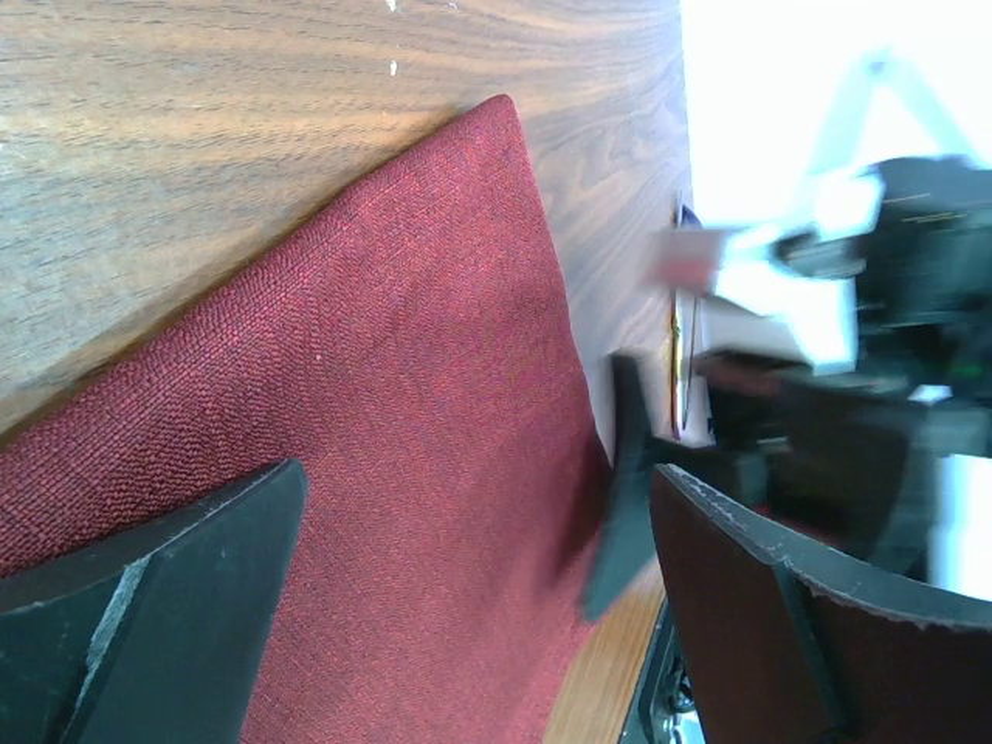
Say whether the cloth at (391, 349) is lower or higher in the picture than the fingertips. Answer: Higher.
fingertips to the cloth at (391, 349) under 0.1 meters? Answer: Yes.
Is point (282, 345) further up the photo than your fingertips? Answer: Yes.
